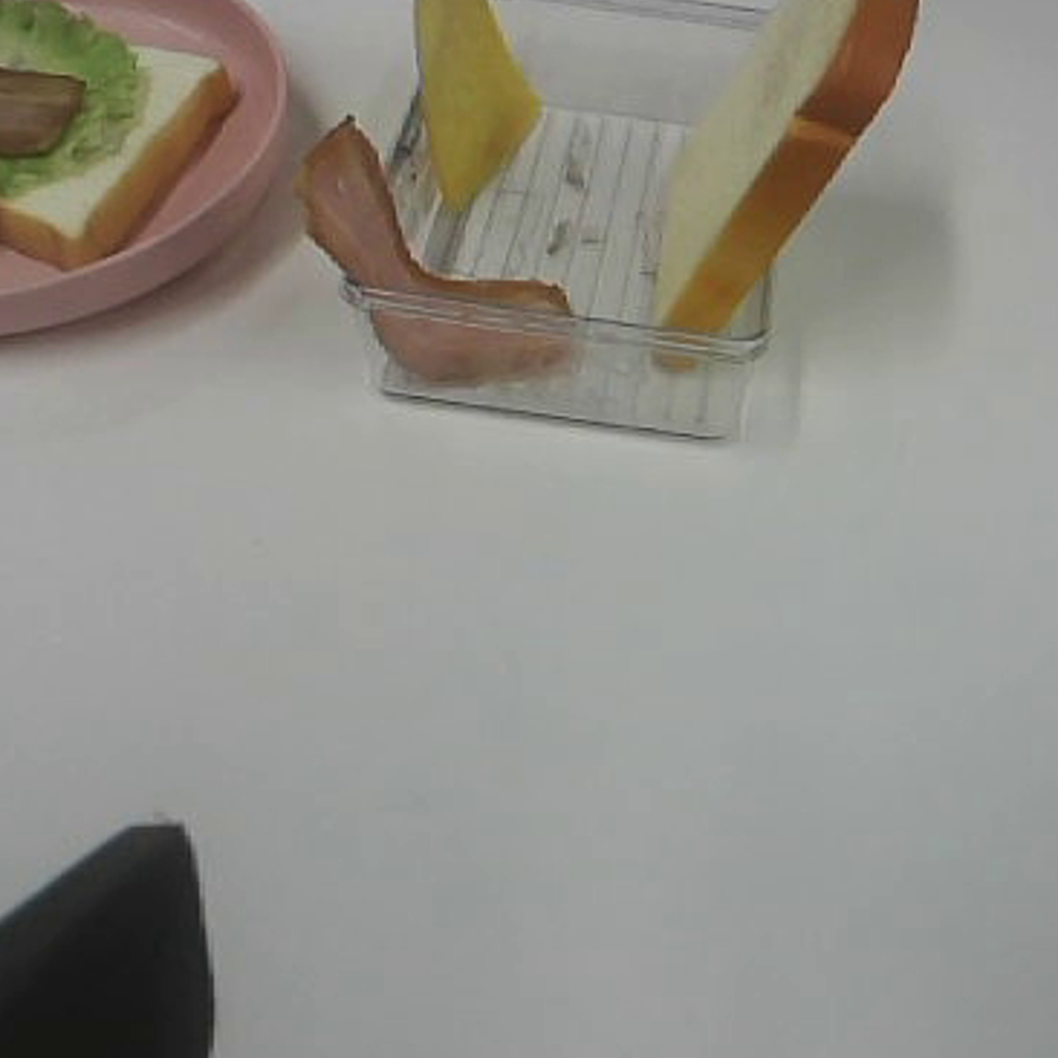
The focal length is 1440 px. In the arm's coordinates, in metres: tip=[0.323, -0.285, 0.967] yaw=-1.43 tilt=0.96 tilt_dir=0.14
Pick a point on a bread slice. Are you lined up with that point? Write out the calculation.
Bread slice: at (79, 218)
Where the gripper would land if it went straight down: below the picture
Gap right in the picture ≈ -0.185 m
Gap up in the picture ≈ 0.316 m
Picture right, in the arm's axes = (cos(yaw), sin(yaw)) = (cos(-1.43), sin(-1.43)) = (0.140, -0.990)
Picture up, in the arm's axes = (-sin(yaw), cos(yaw)) = (0.990, 0.140)
Move = gap right × picture right + gap up × picture up = -0.185 × (0.140, -0.990) + 0.316 × (0.990, 0.140) = (0.287, 0.227) m
New position = tip + move = (0.323, -0.285) + (0.287, 0.227) = (0.610, -0.058) m
Length of the move = √(0.287² + 0.227²) = 0.366 m
Lined up (within 0.02 m)? 0.366 ≥ 0.02, so no
